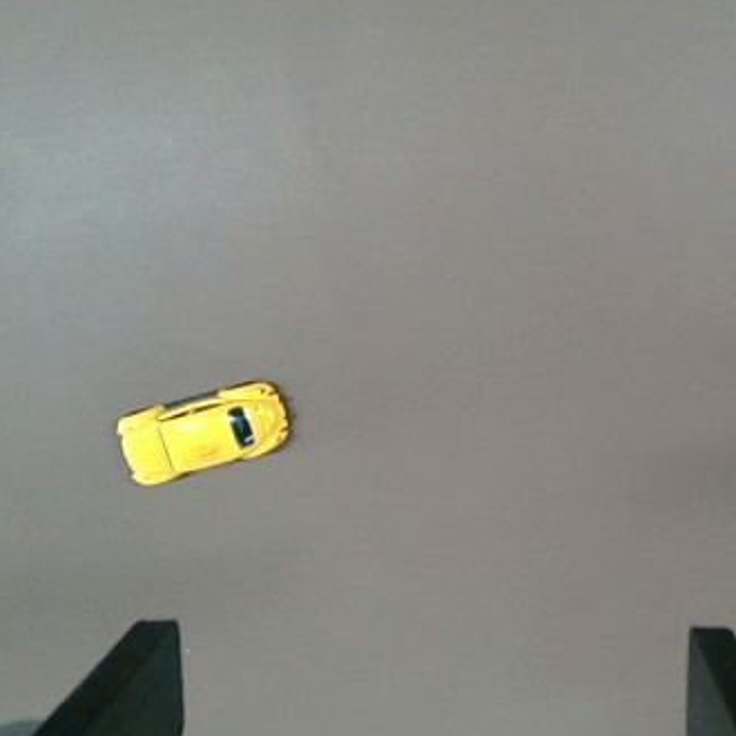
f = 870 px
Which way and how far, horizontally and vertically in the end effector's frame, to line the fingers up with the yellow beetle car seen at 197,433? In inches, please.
left by 6.7 in; down by 1.8 in
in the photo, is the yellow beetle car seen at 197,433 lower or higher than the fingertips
higher
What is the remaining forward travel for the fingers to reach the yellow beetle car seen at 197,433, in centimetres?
36.3 cm
